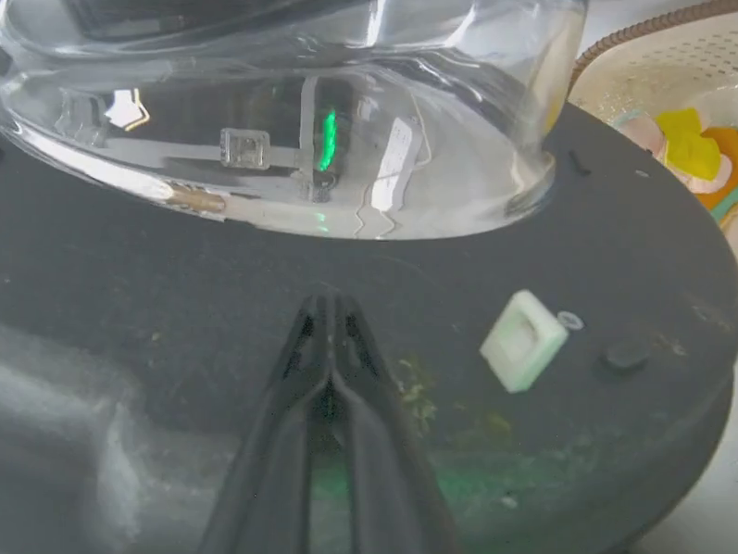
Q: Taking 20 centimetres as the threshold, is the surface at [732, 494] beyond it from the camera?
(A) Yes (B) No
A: A
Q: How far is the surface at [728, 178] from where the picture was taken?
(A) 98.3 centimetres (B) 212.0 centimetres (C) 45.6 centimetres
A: C
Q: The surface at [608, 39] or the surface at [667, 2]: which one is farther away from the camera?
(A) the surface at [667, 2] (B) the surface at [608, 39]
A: B
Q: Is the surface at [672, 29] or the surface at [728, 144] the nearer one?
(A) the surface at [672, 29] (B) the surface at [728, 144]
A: A
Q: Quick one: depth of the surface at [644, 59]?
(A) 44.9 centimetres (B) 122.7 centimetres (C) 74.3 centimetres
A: A
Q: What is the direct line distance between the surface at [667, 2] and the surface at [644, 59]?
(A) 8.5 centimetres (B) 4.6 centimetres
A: A
